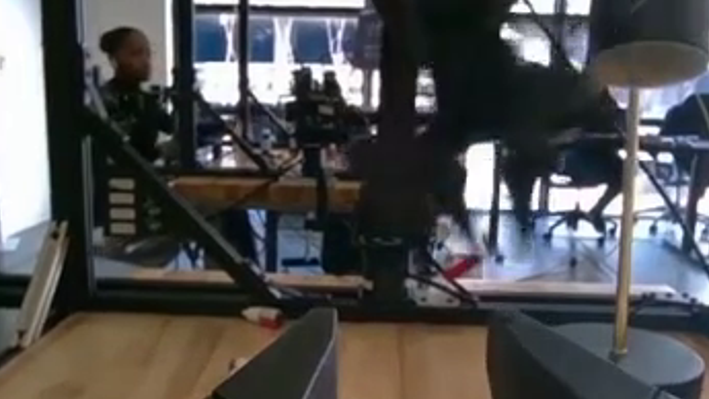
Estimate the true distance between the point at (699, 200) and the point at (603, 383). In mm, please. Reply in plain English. About 5266 mm apart.
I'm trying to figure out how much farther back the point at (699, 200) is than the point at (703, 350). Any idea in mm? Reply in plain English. Around 4033 mm, I think.
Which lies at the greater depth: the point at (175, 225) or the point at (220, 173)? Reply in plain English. The point at (220, 173) is deeper.
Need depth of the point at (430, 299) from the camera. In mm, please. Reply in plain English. Roughly 799 mm.
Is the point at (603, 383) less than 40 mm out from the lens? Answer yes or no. no
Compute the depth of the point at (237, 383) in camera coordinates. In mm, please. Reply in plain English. It's about 77 mm away.
